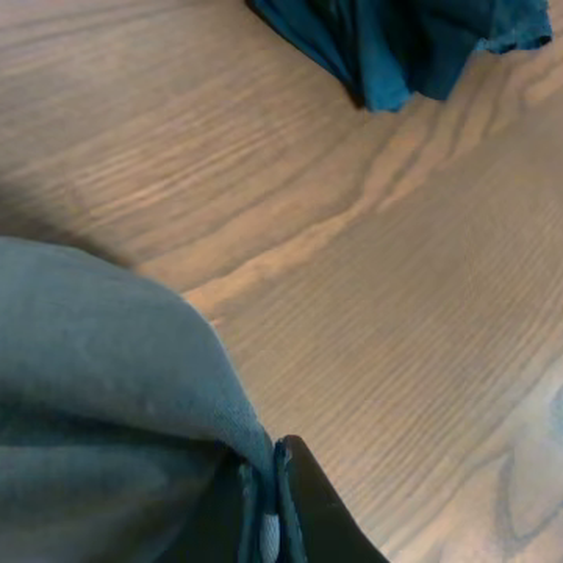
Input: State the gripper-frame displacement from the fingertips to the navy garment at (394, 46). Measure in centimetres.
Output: I'd say 8.7 cm right, 6.5 cm up and 31.5 cm forward.
